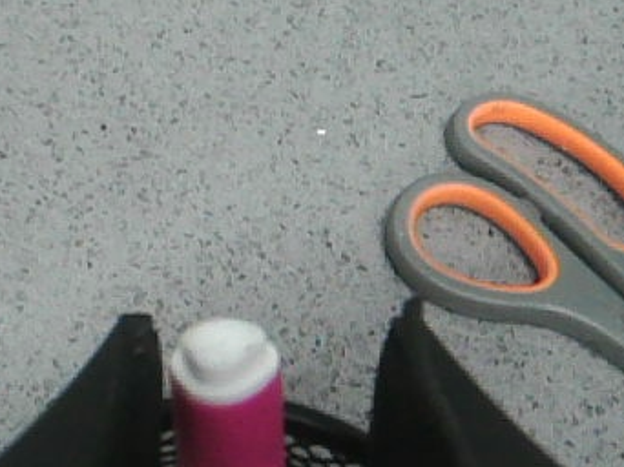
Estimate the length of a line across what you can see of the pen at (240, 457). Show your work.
Real span ≈ 1.5 cm
Endpoints: (177, 462), (284, 455)
Span in pixels = √((284 − 177)² + (462 − 455)²) = 107 px
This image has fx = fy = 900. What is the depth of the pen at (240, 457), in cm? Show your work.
Depth = focal length × real span / span in pixels = 900 × 1.5 / 107 = 12.6 cm
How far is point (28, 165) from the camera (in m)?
0.277
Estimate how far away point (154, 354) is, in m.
0.122
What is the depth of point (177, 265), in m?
0.259
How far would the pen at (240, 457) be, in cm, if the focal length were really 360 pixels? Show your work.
Depth = focal length × real span / span in pixels = 360 × 1.5 / 107 = 5.0 cm
